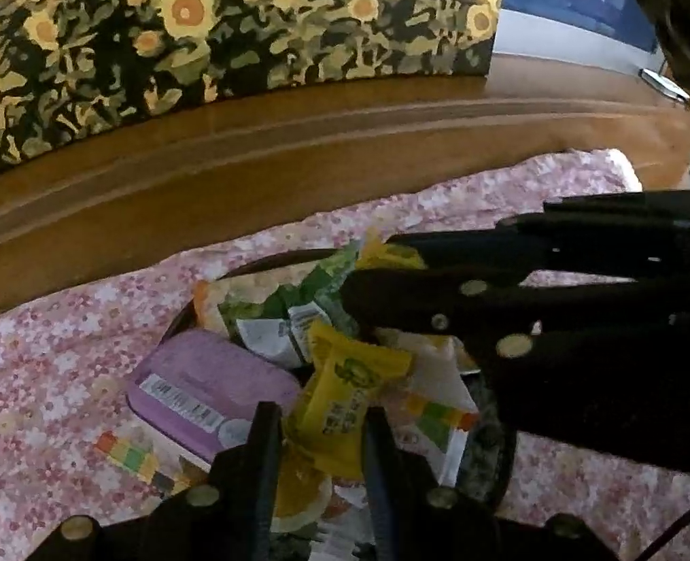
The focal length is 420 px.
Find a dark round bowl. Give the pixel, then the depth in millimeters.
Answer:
[494, 458], 176 millimeters

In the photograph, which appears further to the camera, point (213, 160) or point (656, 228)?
point (213, 160)

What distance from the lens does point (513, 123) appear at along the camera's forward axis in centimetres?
27.3

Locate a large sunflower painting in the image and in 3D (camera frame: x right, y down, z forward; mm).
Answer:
(130, 15), at (-100, -132, 152)

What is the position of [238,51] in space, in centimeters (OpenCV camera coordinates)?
(-5.5, -12.5, 19.5)

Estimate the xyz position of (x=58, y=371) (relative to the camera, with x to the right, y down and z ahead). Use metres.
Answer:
(-0.145, 0.044, 0.170)

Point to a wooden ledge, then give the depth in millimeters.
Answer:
(130, 185), 175 millimeters

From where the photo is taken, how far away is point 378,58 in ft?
0.782

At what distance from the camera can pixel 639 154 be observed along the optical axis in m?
0.424

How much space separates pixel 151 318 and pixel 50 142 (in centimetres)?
11.2

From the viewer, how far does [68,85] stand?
0.157m

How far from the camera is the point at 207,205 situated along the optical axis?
0.204m

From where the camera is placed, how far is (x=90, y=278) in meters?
0.193

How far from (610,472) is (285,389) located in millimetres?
188

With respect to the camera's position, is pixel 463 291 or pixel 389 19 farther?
pixel 389 19

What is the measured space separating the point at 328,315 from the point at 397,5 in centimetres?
19.8

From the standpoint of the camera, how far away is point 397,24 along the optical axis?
22.6cm

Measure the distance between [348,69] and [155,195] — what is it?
13.9 cm

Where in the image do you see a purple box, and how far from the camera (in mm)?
(212,388), 134 mm

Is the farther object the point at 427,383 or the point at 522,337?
the point at 427,383

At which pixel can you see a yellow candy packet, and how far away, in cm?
[342,388], 11.5 cm

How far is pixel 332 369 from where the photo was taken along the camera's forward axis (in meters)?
0.117
